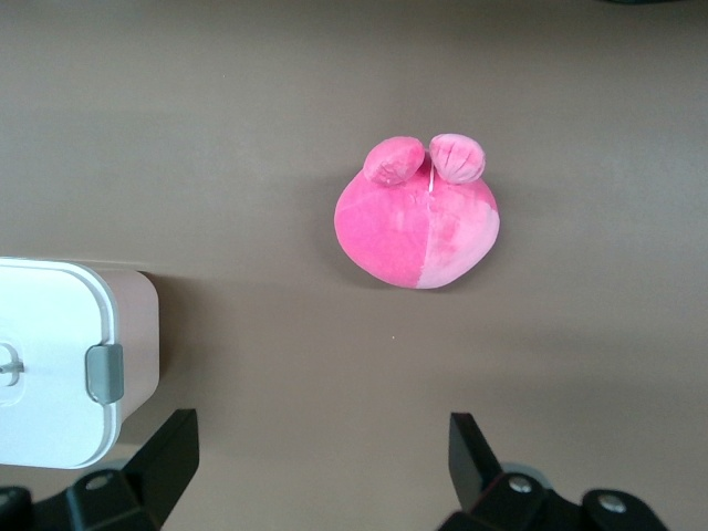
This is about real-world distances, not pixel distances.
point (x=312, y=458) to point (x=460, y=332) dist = 28 cm
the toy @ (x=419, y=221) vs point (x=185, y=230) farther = Point (x=185, y=230)
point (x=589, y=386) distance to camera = 57 cm
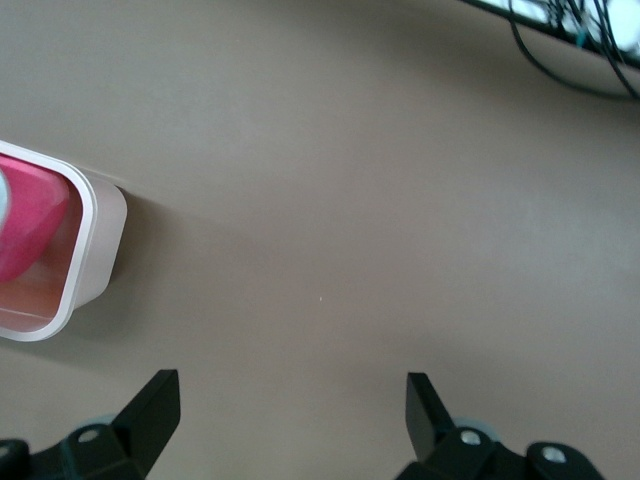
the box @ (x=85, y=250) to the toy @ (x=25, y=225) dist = 8 cm
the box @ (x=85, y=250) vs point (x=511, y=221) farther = Point (x=511, y=221)
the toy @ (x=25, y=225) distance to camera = 47 cm
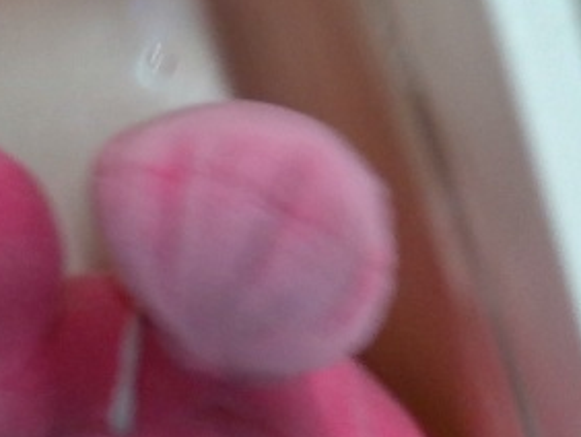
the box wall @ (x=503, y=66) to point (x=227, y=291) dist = 15 cm
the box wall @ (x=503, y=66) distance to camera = 25 cm
